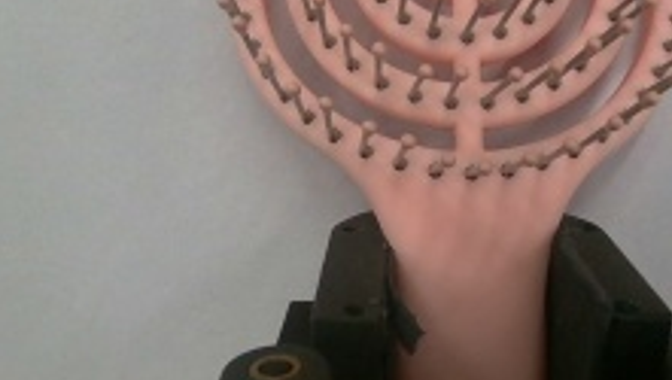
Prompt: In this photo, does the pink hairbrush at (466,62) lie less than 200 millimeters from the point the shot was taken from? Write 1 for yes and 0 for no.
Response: 1

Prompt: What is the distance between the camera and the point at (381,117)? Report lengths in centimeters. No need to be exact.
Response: Maybe 9 centimeters.

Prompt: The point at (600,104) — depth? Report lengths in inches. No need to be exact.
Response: I'd say 3 inches.

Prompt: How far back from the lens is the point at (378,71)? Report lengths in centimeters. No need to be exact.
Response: That's 9 centimeters.

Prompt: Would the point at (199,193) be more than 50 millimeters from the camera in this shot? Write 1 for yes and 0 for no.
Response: 1

